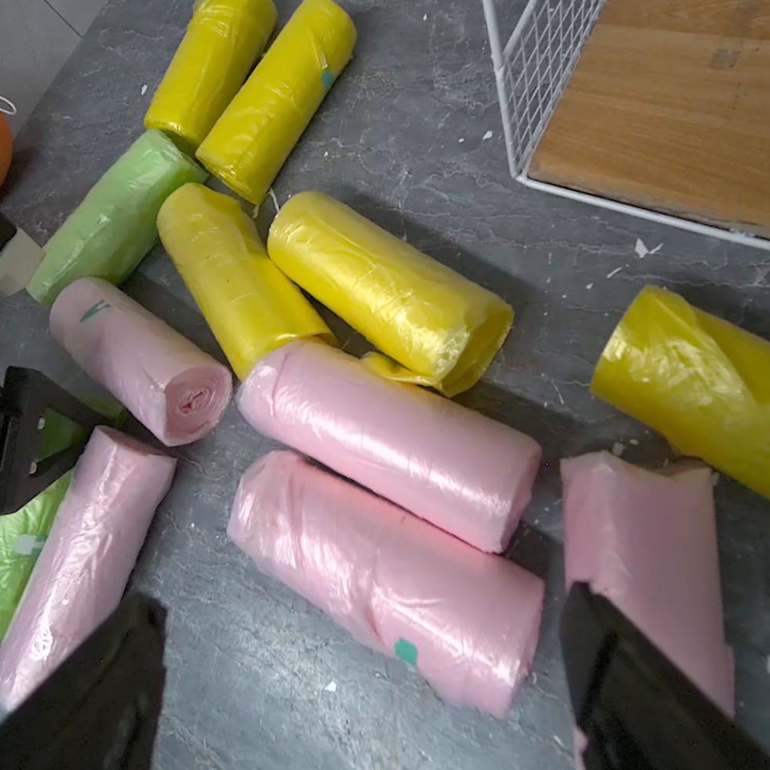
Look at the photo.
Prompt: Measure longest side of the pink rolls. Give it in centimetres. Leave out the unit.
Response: 13.7

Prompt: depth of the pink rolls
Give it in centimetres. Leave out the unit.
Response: 21.0

